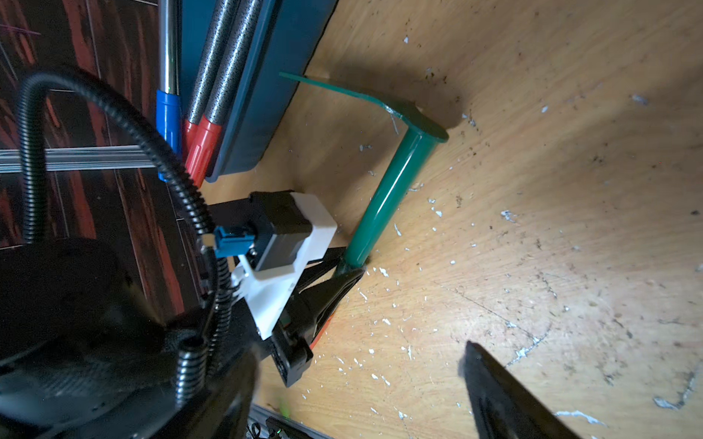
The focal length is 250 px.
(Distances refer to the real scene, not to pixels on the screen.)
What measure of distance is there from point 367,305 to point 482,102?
0.20 m

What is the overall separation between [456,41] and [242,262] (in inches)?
7.21

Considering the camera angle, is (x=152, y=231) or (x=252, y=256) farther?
(x=152, y=231)

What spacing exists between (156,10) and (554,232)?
686 millimetres

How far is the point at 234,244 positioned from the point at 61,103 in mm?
762

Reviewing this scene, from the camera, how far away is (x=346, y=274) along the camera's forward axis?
0.792 ft

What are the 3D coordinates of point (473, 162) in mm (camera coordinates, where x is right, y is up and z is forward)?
(82, 35, 167)

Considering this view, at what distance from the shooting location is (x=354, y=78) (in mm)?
228

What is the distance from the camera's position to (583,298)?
0.454 ft

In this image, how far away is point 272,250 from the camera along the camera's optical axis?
0.423 feet

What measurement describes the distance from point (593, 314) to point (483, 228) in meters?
0.07

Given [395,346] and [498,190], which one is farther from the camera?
[395,346]

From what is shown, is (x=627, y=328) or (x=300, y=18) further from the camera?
(x=300, y=18)

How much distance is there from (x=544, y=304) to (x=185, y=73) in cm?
42.2

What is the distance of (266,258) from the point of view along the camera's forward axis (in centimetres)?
13.1

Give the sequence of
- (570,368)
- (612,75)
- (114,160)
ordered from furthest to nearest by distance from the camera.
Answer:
(114,160), (570,368), (612,75)

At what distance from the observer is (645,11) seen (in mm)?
105

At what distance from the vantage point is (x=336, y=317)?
0.32 m

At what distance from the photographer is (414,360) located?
9.31 inches

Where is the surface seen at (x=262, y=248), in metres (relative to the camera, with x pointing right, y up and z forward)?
(-0.045, -0.014, 0.129)

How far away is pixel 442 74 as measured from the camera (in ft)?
0.56

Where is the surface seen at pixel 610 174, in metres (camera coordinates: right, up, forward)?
(0.128, 0.021, 0.122)

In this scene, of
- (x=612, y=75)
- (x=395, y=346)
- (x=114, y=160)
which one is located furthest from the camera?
(x=114, y=160)
